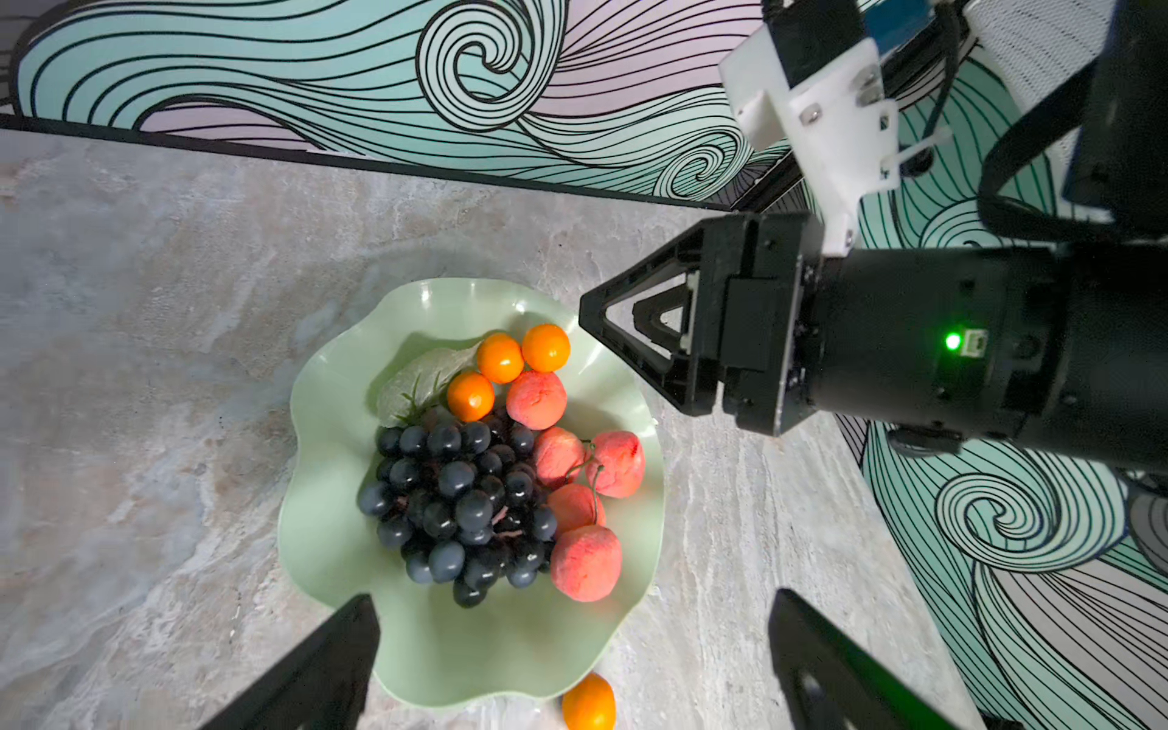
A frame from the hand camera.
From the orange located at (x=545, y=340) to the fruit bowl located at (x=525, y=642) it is 16.5 cm.
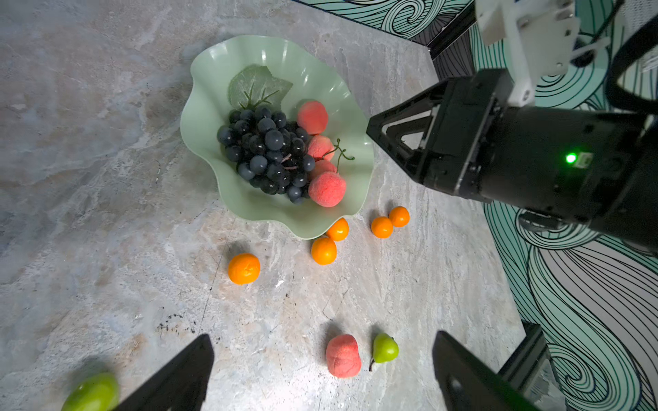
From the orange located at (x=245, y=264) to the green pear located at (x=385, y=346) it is 20.8 cm.
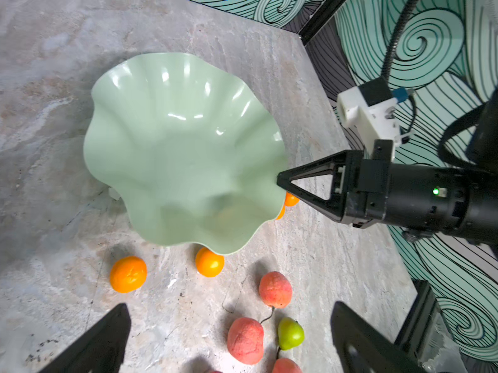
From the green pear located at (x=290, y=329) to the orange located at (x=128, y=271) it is 20.9 cm.
